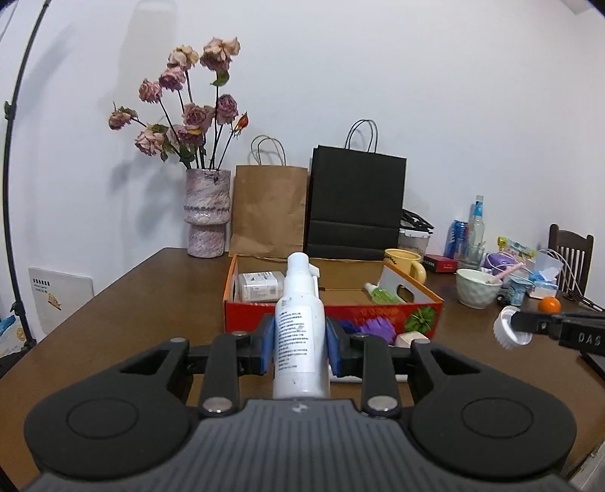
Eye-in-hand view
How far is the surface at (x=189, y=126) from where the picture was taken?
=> 22.1 inches
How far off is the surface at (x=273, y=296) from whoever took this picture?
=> 19.7 inches
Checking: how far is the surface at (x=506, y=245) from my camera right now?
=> 32.8 inches
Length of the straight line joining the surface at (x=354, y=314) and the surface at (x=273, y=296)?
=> 7.0 inches
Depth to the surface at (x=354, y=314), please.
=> 14.5 inches
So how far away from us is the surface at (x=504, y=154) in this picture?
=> 32.2 inches
